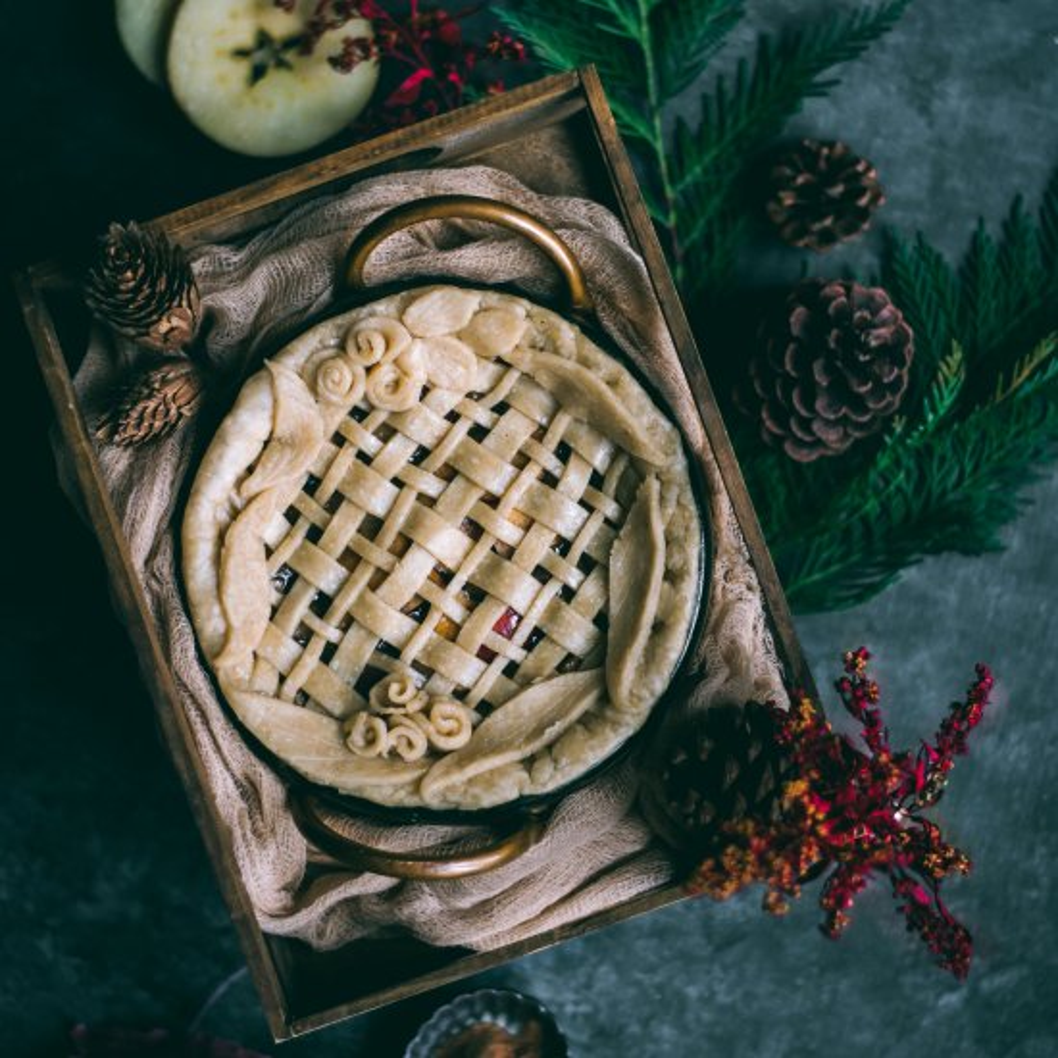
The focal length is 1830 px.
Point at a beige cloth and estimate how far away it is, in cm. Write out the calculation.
Pixel: (239, 780)
Edge pixels: (377, 179), (464, 941)
Size in pixels = sqrt((464 - 377)^2 + (941 - 179)^2) = 767 px
Actual size: about 31.2 cm
Depth = focal length * actual size / size in pixels = 1830 * 31.2 / 767 = 74.4 cm
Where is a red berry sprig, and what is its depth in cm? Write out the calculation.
Pixel: (856, 818)
Edge pixels: (783, 910), (980, 668)
Size in pixels = sqrt((980 - 783)^2 + (910 - 668)^2) = 312 px
Actual size: about 11.6 cm
Depth = focal length * actual size / size in pixels = 1830 * 11.6 / 312 = 68.0 cm
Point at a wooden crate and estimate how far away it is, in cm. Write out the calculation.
Pixel: (239, 214)
Edge pixels: (277, 1037), (454, 114)
Size in pixels = sqrt((454 - 277)^2 + (1037 - 114)^2) = 940 px
Actual size: about 37.9 cm
Depth = focal length * actual size / size in pixels = 1830 * 37.9 / 940 = 73.8 cm
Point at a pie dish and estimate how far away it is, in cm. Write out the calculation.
Pixel: (441, 551)
Edge pixels: (379, 801), (506, 297)
Size in pixels = sqrt((506 - 379)^2 + (801 - 297)^2) = 520 px
Actual size: about 20.8 cm
Depth = focal length * actual size / size in pixels = 1830 * 20.8 / 520 = 73.2 cm
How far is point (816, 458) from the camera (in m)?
0.818
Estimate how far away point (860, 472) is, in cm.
82.0
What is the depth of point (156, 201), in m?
0.831
